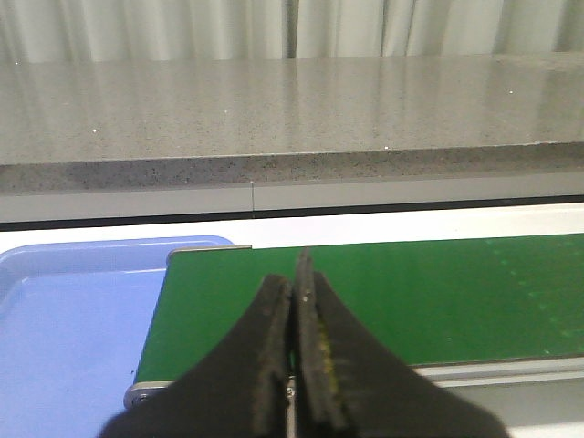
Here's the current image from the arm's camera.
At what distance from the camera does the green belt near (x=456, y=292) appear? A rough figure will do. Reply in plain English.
The green belt near (x=456, y=292) sits 15 inches from the camera.

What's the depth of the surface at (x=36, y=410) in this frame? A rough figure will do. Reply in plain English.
The z-distance from the camera to the surface at (x=36, y=410) is 14 inches.

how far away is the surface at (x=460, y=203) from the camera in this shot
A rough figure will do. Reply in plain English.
In camera coordinates, the surface at (x=460, y=203) has a depth of 25 inches.

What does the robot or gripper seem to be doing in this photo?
It seems to be hovering near an empty work area, and no particular task is clear.

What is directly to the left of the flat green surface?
a light blue tray

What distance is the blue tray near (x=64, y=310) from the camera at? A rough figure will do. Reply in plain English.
The range from the camera to the blue tray near (x=64, y=310) is 18 inches.

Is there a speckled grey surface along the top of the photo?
yes

